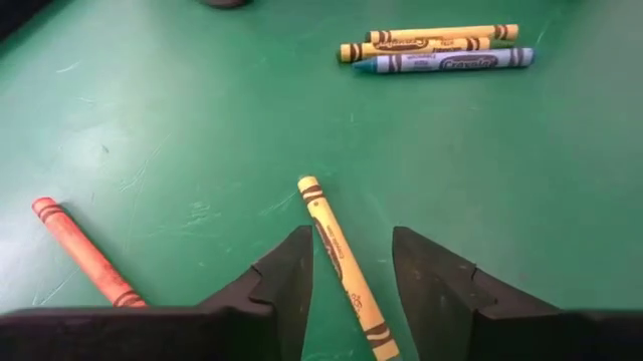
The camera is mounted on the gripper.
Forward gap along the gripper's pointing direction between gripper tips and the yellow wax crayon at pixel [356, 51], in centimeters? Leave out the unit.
8.8
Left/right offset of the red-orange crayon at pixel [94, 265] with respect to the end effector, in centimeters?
10.7 to the left
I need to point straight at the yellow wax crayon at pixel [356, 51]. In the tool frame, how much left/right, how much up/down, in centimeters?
0.6 to the right, 6.2 up
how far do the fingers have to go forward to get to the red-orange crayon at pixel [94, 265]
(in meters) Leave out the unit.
0.019
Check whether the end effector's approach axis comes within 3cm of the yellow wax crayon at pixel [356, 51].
no
